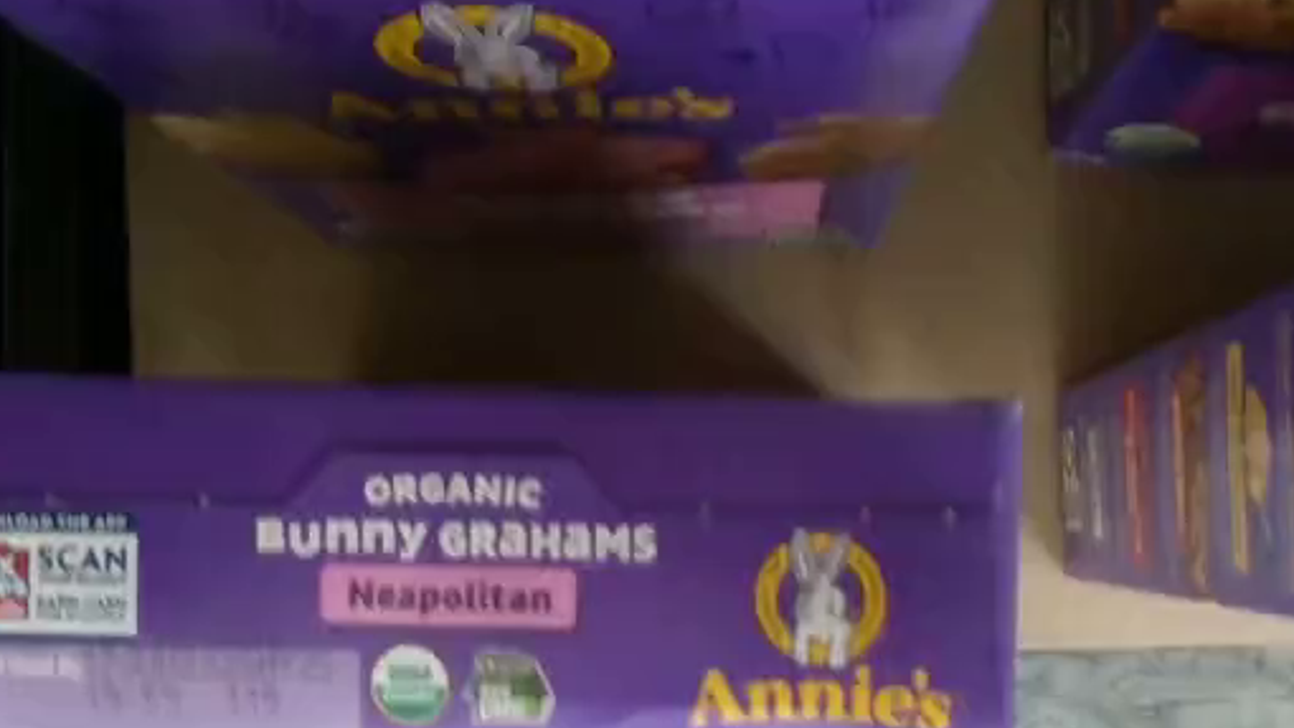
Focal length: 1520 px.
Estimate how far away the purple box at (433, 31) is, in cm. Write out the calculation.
True span ≈ 13.2 cm
Edge pixels: (26, 31), (973, 31)
Apparent span = 973 − 26 = 947 px
Distance from the camera = focal length × true span ÷ apparent span = 1520 × 13.2 ÷ 947 = 21.2 cm
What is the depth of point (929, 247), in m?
0.385
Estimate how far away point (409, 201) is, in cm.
32.2
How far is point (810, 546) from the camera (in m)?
0.183
